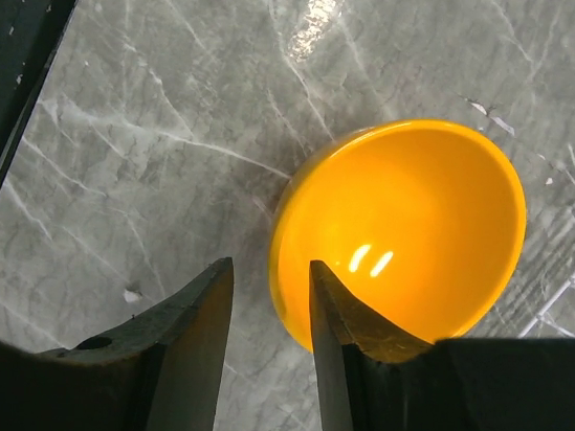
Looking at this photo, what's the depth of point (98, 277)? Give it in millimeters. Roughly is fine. 205 mm
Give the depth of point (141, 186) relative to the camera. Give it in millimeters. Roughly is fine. 193 mm
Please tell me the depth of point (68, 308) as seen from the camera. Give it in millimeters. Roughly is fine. 207 mm
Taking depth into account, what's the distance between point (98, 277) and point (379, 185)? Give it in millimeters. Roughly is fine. 147 mm
